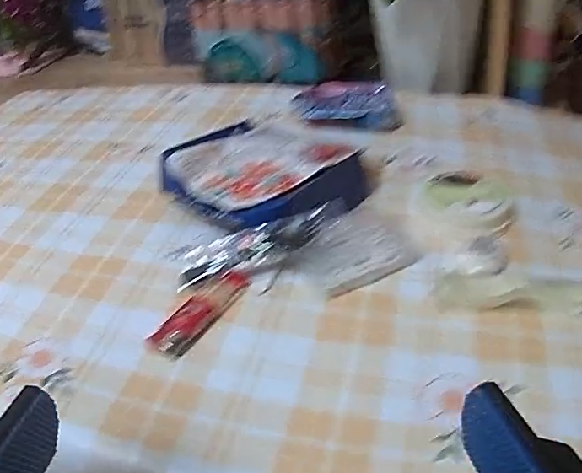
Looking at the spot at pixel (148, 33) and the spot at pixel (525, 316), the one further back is the spot at pixel (148, 33).
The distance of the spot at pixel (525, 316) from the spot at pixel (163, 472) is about twenty-six centimetres.
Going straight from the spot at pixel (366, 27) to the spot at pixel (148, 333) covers seventy-four centimetres.
